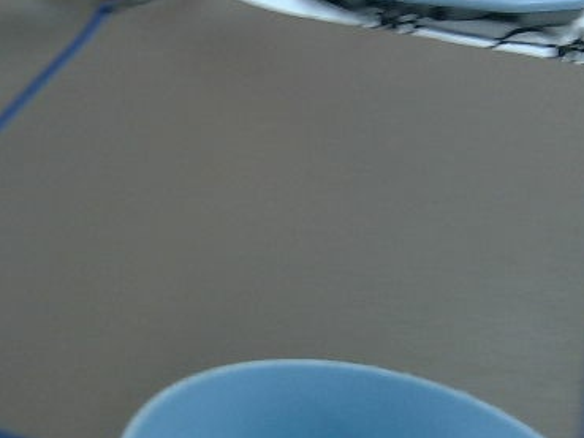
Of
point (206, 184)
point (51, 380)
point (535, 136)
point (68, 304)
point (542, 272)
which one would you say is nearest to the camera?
point (51, 380)

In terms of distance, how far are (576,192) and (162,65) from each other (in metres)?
0.316

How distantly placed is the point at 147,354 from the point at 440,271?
17.4 cm

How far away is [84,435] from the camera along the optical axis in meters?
0.338

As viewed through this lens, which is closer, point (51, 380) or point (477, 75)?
point (51, 380)

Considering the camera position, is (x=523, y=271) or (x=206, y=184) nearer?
(x=523, y=271)

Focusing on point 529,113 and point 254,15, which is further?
point 254,15

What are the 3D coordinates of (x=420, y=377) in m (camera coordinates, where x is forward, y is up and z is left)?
(0.374, -0.081, -0.065)

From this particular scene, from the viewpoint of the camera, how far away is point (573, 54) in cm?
72.5

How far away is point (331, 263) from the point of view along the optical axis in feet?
1.404

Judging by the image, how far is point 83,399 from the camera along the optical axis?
352 mm

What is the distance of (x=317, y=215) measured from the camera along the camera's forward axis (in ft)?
1.500

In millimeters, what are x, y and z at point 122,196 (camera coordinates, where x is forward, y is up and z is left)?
(460, 14, 108)

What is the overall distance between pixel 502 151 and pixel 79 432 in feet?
1.096

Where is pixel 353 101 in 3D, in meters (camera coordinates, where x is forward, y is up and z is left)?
(0.548, 0.086, -0.045)

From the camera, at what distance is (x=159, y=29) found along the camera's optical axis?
24.04 inches

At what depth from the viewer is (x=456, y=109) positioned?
1.787ft

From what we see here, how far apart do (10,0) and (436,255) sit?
437 millimetres

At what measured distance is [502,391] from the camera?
0.370 m

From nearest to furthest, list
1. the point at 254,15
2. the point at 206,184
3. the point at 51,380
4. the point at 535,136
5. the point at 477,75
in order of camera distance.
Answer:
1. the point at 51,380
2. the point at 206,184
3. the point at 535,136
4. the point at 477,75
5. the point at 254,15

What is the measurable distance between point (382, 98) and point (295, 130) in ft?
0.252

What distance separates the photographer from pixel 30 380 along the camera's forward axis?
0.359m

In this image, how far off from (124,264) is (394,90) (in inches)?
10.08
